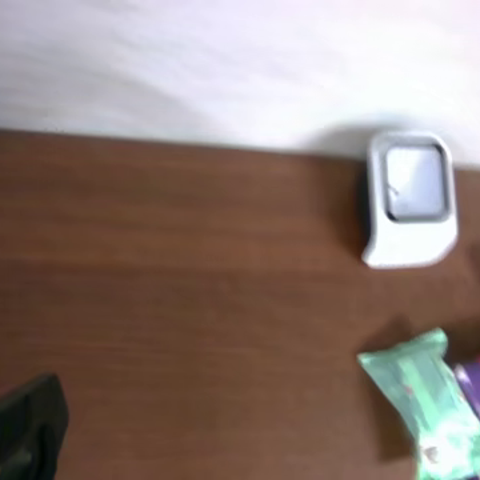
How far do I need to slide sideways to line up with the green tissue pack? -> 11.7 cm right
How far is the green tissue pack beyond where the jaws currently end, along the gripper axis? -> 23.5 cm
